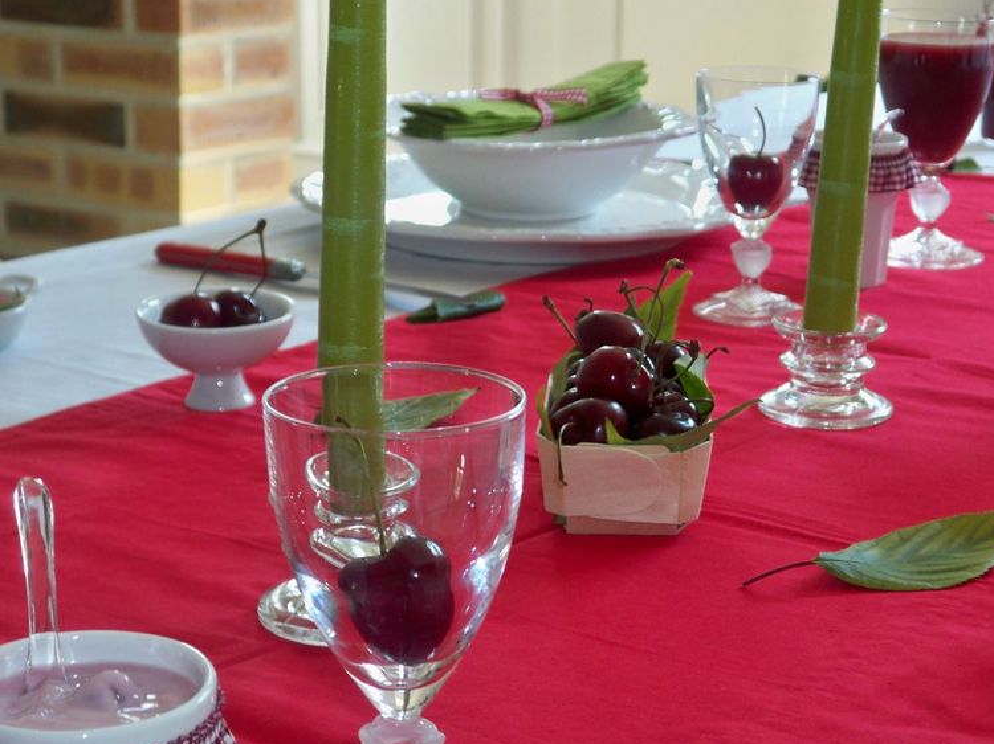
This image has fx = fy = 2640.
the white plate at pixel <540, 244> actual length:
0.26 metres
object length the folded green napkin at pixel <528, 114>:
0.15 metres
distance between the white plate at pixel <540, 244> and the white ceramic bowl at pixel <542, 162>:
0.05 metres
